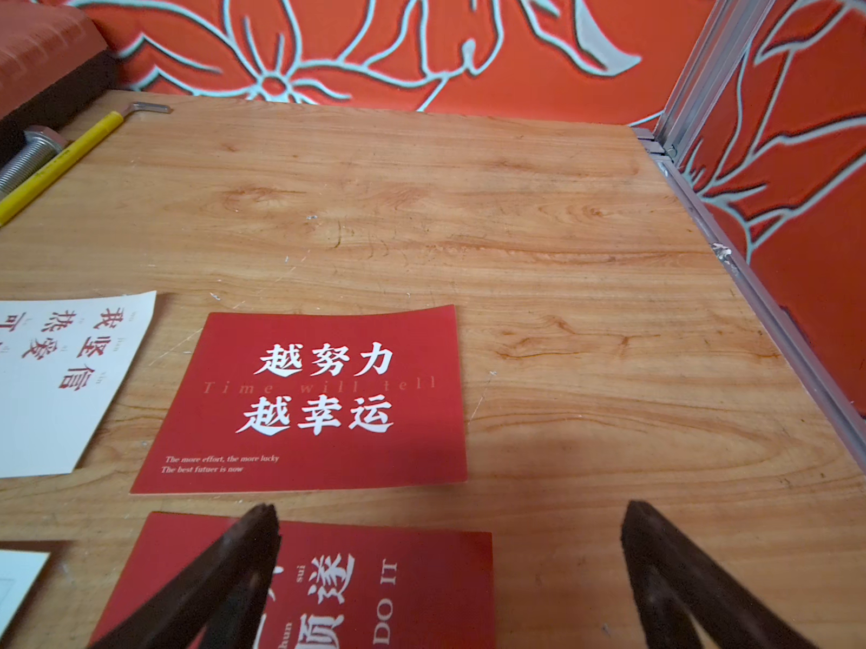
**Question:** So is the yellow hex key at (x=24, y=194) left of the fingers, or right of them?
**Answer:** left

